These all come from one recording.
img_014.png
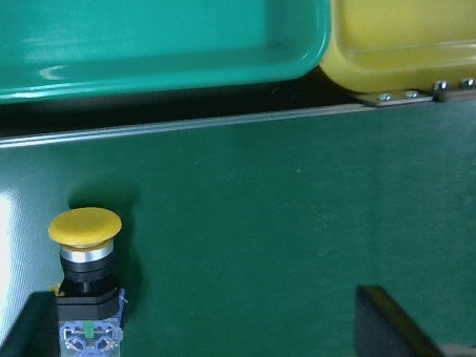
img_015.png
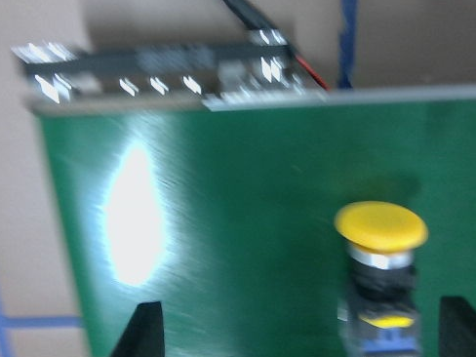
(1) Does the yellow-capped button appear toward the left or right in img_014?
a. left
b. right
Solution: a. left
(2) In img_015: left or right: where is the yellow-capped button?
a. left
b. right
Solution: b. right
